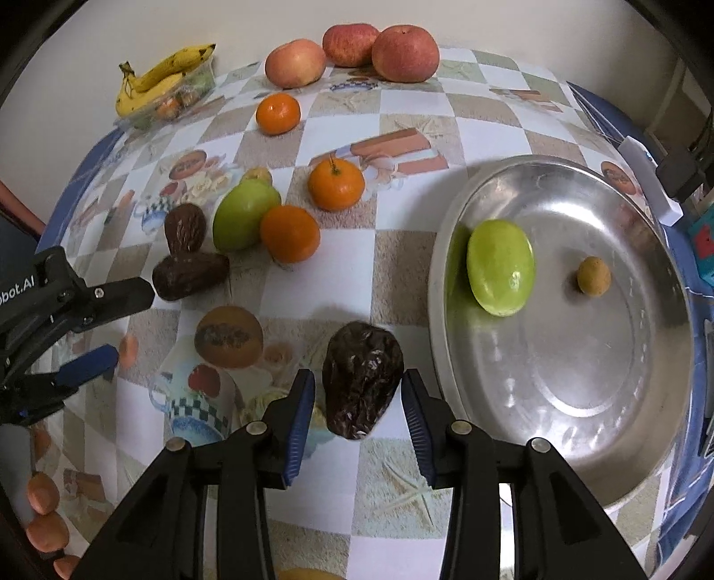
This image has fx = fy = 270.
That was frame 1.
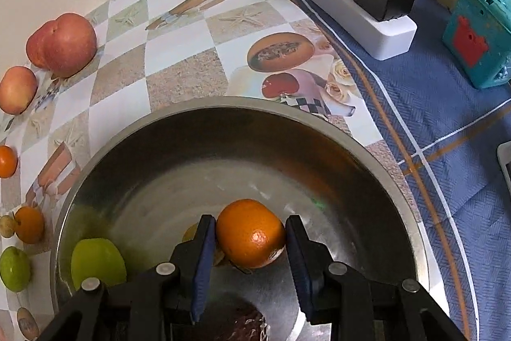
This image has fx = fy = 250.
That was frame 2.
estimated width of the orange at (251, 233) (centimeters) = 3.4
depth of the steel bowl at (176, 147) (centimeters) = 16.3
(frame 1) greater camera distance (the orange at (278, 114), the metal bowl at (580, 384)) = orange
